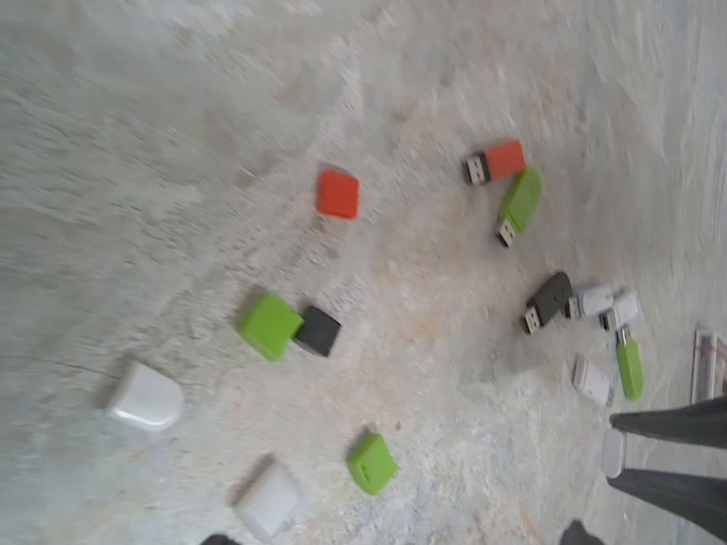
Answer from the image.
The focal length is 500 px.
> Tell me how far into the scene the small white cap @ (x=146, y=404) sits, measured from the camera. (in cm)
15.2 cm
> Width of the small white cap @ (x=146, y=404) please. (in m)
0.019 m
